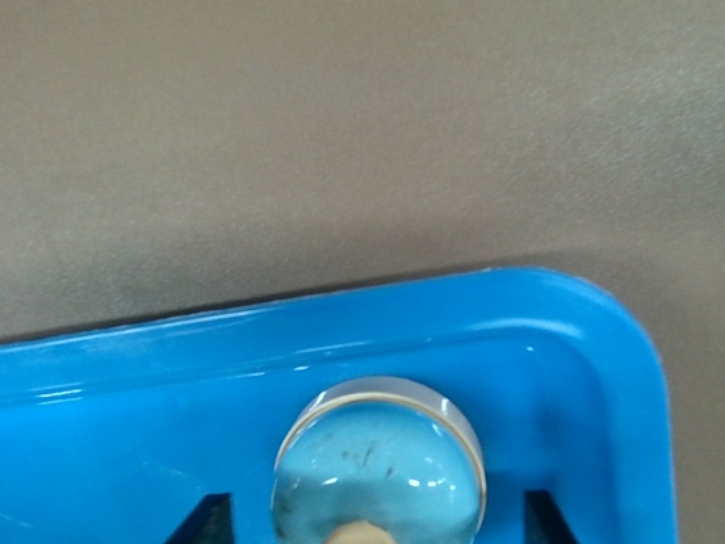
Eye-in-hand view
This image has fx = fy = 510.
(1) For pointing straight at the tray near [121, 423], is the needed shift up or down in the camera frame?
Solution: up
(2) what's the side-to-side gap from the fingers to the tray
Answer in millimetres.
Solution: 85 to the left
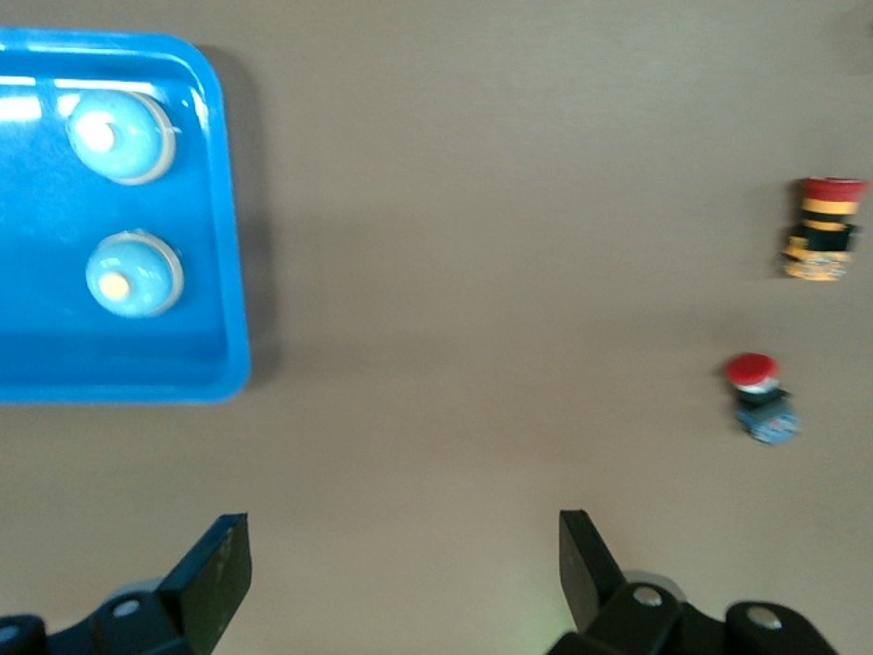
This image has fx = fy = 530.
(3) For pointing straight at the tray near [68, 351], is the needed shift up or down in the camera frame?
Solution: up
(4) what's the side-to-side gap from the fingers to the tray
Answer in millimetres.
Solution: 294 to the left
